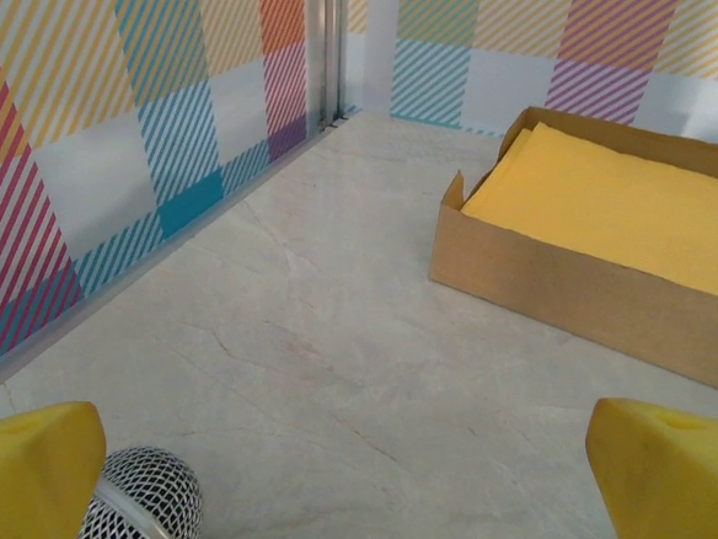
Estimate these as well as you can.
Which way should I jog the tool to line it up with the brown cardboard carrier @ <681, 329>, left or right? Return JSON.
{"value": "right"}
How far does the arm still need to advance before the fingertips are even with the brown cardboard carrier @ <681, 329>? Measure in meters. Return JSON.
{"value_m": 0.13}
